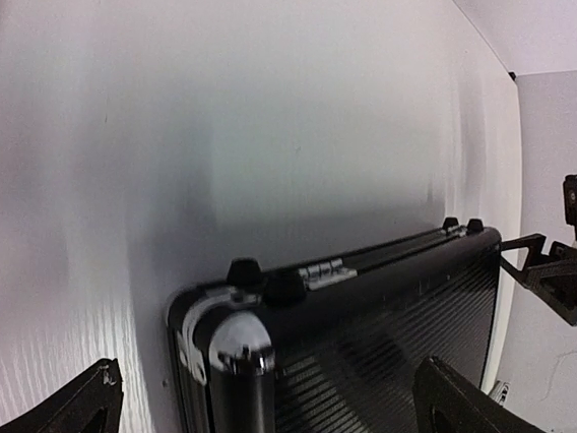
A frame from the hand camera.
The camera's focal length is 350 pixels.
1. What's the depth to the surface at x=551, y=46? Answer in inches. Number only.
19.0
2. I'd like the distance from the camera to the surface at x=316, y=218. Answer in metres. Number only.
0.207
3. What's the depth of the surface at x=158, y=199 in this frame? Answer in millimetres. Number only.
142
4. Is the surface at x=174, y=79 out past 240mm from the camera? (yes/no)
no
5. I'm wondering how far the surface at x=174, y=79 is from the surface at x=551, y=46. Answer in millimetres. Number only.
712
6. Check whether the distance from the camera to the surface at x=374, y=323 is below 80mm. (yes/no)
no
